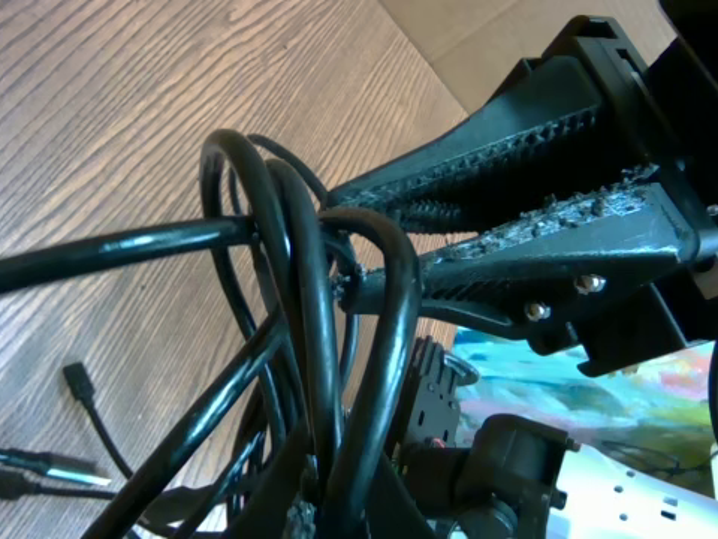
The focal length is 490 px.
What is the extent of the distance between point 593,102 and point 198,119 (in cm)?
37.5

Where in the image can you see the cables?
(293, 300)

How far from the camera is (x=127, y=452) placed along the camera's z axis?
12.81 inches

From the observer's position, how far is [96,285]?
0.338m

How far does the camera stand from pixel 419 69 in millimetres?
708

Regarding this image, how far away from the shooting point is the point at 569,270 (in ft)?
0.390

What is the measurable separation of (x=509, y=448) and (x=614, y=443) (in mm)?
1268

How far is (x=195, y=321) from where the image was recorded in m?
0.382

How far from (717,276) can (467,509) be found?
0.286 meters

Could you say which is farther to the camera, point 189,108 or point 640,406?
point 640,406

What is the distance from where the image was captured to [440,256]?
11.5 cm

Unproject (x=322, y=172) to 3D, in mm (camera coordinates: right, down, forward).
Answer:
(-40, -103, 521)

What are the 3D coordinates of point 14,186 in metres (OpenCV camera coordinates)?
(-0.233, -0.056, 0.317)

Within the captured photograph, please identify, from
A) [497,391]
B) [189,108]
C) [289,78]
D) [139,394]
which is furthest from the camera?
[497,391]

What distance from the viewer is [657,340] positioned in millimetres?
146

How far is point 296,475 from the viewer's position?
0.069 metres

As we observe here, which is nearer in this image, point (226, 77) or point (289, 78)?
point (226, 77)

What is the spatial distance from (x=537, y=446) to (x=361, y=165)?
34.8cm
